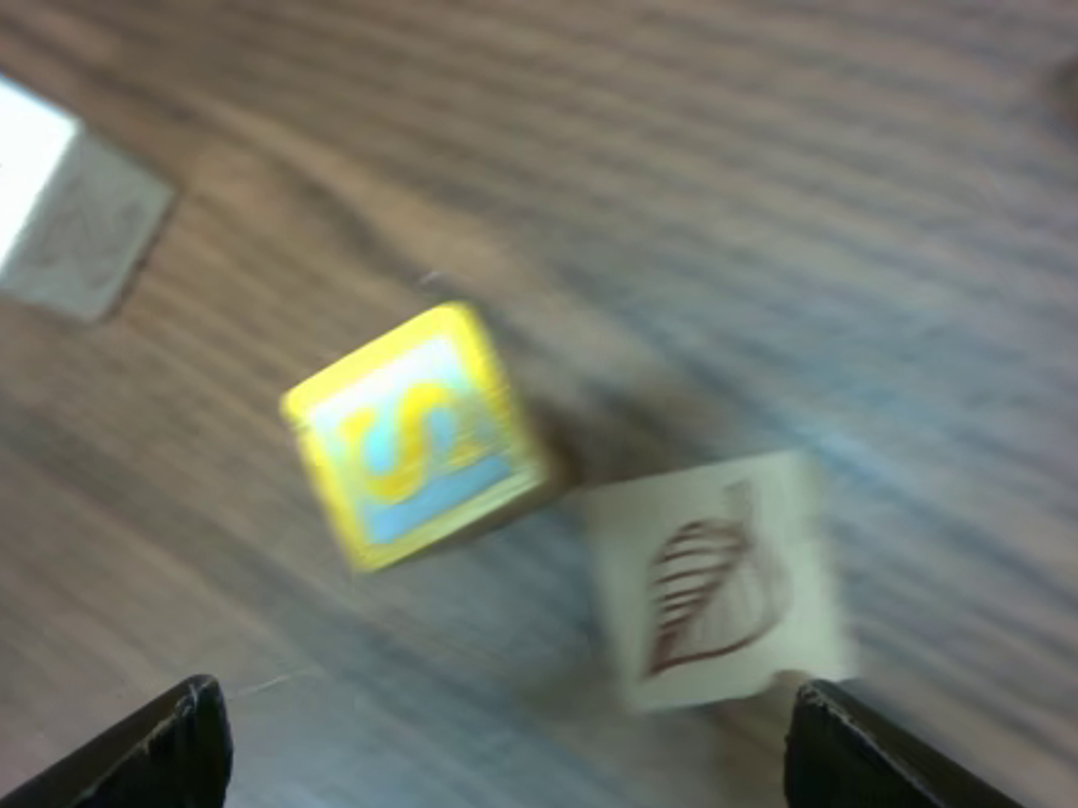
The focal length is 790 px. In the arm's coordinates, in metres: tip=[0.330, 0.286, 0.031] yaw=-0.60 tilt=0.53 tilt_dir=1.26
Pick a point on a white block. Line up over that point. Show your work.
White block: at (1, 192)
Going straight down, the gripper lands at: (542, 655)
Gap right in the image ≈ -0.086 m
Gap up in the image ≈ 0.076 m
Image right, in the arm's axes = (cos(yaw), sin(yaw)) = (cos(-0.60), sin(-0.60)) = (0.825, -0.565)
Image up, in the arm's axes = (-sin(yaw), cos(yaw)) = (0.565, 0.825)
Move = gap right * image right + gap up * image up = -0.086 * (0.825, -0.565) + 0.076 * (0.565, 0.825) = (-0.028, 0.111) m
Target = tip + move = (0.330, 0.286) + (-0.028, 0.111) = (0.302, 0.397) m
Distance to move = sqrt((-0.028)^2 + 0.111^2) = 0.114 m
Lined up before the move (within 0.02 m)? 0.114 >= 0.02, so no
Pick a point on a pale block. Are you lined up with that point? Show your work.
Pale block: at (717, 593)
Going straight down, the gripper lands at: (542, 655)
Gap right in the image ≈ 0.026 m
Gap up in the image ≈ 0.014 m
Image right, in the arm's axes = (cos(yaw), sin(yaw)) = (cos(-0.60), sin(-0.60)) = (0.825, -0.565)
Image up, in the arm's axes = (-sin(yaw), cos(yaw)) = (0.565, 0.825)
Move = gap right * image right + gap up * image up = 0.026 * (0.825, -0.565) + 0.014 * (0.565, 0.825) = (0.029, -0.003) m
Target = tip + move = (0.330, 0.286) + (0.029, -0.003) = (0.359, 0.283) m
Distance to move = sqrt(0.029^2 + (-0.003)^2) = 0.029 m
Lined up (within 0.02 m)? 0.029 >= 0.02, so no
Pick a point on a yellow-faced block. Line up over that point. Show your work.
Yellow-faced block: at (426, 459)
Going straight down, the gripper lands at: (542, 655)
Gap right in the image ≈ -0.013 m
Gap up in the image ≈ 0.032 m
Image right, in the arm's axes = (cos(yaw), sin(yaw)) = (cos(-0.60), sin(-0.60)) = (0.825, -0.565)
Image up, in the arm's axes = (-sin(yaw), cos(yaw)) = (0.565, 0.825)
Move = gap right * image right + gap up * image up = -0.013 * (0.825, -0.565) + 0.032 * (0.565, 0.825) = (0.007, 0.034) m
Target = tip + move = (0.330, 0.286) + (0.007, 0.034) = (0.337, 0.320) m
Distance to move = sqrt(0.007^2 + 0.034^2) = 0.035 m
Lined up before the move (within 0.02 m)? 0.035 >= 0.02, so no
